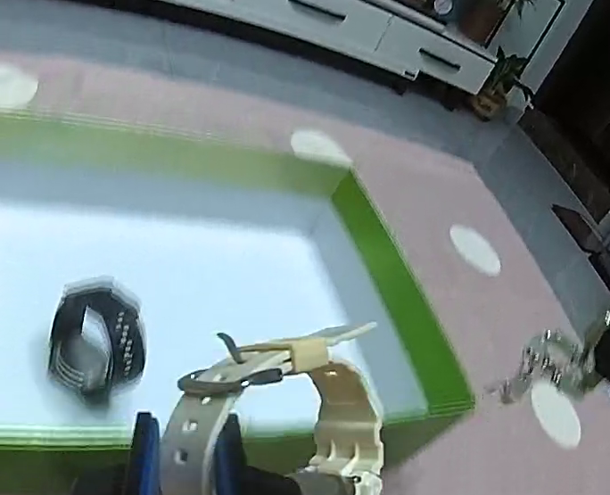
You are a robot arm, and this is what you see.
**How much more depth does pixel (x=441, y=104) have than pixel (x=28, y=453)? Report lengths in m.**
2.353 m

**Estimate the real-world distance between pixel (x=28, y=453) and pixel (x=441, y=104). Report lengths in m.**
2.590 m

**Is it pixel (x=74, y=309) or pixel (x=122, y=252) that's closer to the camera?**
pixel (x=74, y=309)

**What's the distance from my viewpoint to pixel (x=352, y=378)? Report lengths in m.**
0.151 m

**depth check: pixel (x=131, y=0) beyond pixel (x=44, y=352)? Answer yes or no.**
yes

